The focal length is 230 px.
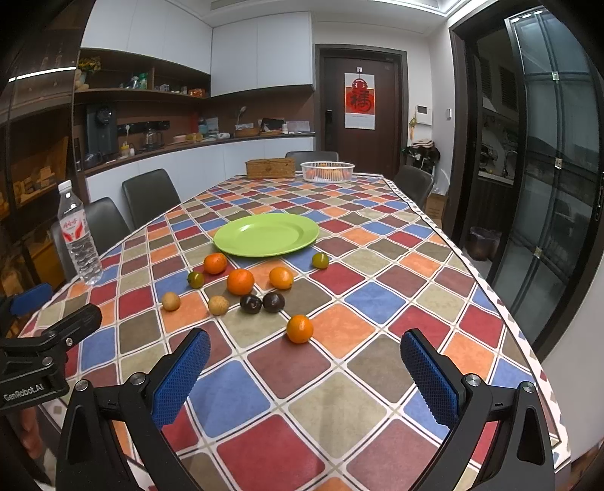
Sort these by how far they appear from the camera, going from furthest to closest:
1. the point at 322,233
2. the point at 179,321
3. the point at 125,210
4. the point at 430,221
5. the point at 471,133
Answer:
the point at 471,133 → the point at 125,210 → the point at 430,221 → the point at 322,233 → the point at 179,321

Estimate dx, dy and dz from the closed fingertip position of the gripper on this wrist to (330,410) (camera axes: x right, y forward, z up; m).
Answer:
(0.021, 0.047, -0.097)

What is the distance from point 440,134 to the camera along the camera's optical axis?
1.734m

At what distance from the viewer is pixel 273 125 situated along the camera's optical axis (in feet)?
6.725

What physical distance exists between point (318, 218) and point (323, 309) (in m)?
0.346

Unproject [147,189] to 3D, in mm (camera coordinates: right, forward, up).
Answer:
(-879, 1038, 399)

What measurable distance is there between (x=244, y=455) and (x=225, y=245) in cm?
36.7

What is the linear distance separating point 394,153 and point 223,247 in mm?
2482

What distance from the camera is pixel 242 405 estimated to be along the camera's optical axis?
7.01 inches

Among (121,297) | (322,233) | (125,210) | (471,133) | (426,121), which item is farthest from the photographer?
(426,121)

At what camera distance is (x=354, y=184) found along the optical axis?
978mm

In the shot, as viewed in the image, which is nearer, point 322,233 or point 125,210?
point 322,233

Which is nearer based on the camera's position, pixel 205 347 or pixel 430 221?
pixel 205 347

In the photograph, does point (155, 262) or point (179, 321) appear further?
point (155, 262)

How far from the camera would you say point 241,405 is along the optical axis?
17.8cm

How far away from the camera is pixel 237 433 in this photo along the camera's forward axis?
0.153 metres

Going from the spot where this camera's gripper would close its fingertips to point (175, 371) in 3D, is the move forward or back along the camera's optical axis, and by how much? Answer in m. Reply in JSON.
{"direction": "back", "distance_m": 0.058}

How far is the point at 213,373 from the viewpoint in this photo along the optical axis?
8.19 inches

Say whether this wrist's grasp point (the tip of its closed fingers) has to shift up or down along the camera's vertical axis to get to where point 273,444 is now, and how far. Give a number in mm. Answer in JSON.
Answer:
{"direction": "down", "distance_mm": 115}

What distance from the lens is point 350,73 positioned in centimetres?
189.6

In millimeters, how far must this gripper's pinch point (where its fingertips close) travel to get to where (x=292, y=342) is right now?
133

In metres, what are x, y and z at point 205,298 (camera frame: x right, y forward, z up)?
(-0.145, 0.315, -0.056)

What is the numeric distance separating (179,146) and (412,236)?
165.4cm

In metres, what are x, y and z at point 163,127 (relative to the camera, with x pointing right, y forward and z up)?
(-1.282, 1.562, 1.206)

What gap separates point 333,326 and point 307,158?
4.518 feet

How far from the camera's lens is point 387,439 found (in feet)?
0.477

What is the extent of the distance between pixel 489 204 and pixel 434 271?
2.067 m
